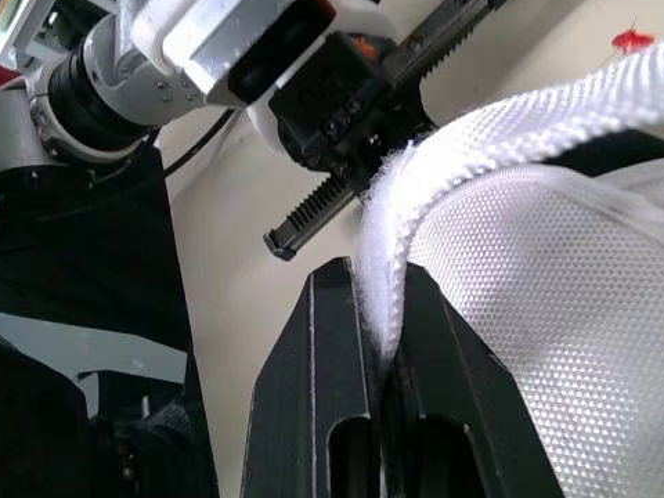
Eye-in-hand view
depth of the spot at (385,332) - 0.071 m
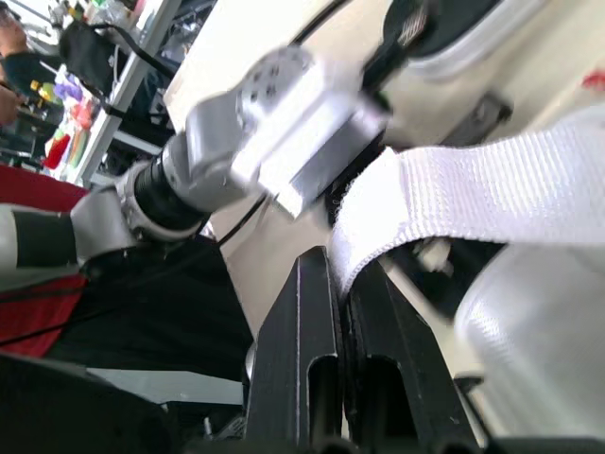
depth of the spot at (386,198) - 0.076 m
